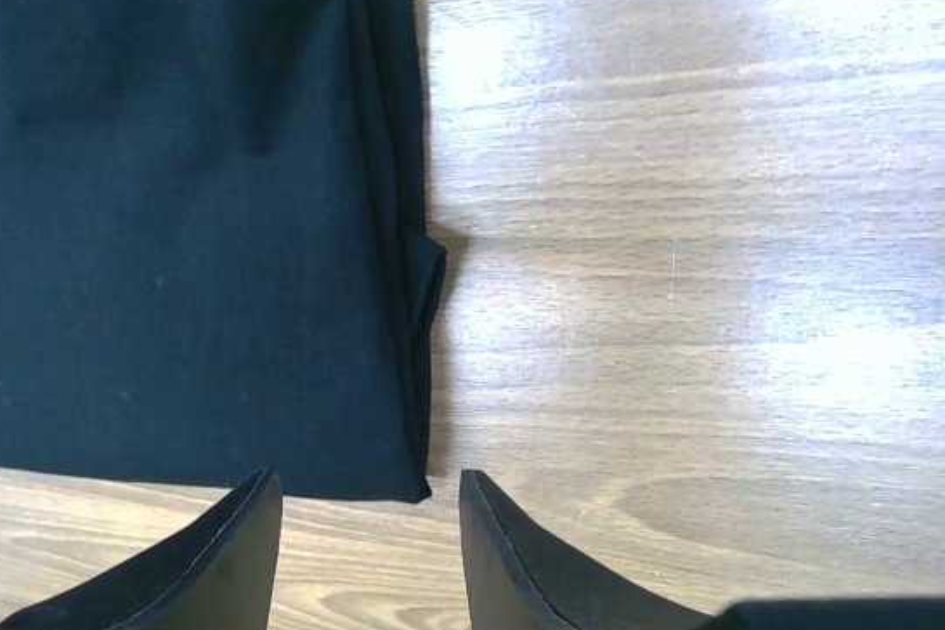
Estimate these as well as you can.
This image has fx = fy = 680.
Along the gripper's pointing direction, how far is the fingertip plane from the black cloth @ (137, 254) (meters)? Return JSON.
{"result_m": 0.10}

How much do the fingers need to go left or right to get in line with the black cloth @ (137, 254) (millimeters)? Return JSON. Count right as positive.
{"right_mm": -79}

